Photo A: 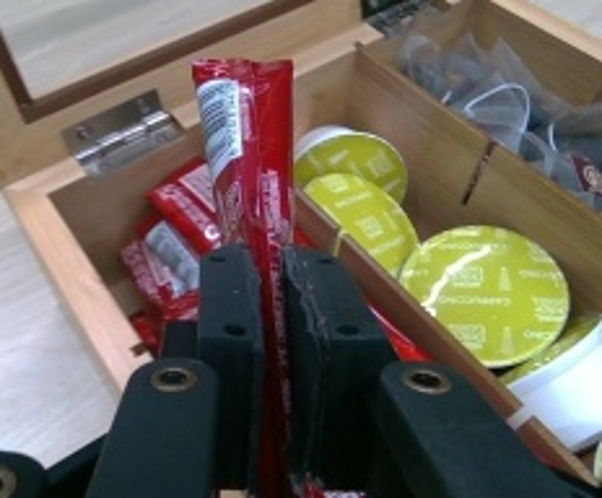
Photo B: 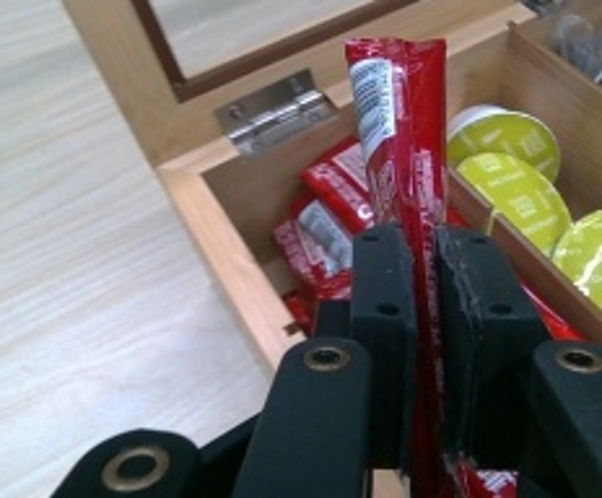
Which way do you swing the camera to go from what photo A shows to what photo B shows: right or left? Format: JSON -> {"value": "left"}
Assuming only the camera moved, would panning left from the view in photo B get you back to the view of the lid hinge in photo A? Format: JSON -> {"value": "no"}
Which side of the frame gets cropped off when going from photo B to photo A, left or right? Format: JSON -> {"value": "left"}
